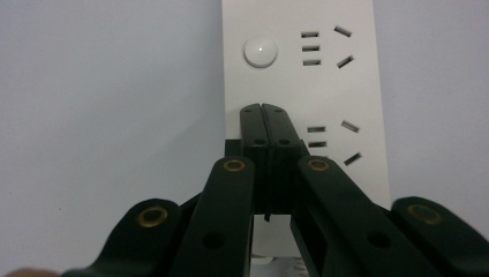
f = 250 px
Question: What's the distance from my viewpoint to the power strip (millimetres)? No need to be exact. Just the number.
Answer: 111

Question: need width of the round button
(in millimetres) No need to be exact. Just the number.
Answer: 14

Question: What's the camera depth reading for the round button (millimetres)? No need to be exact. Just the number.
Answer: 111

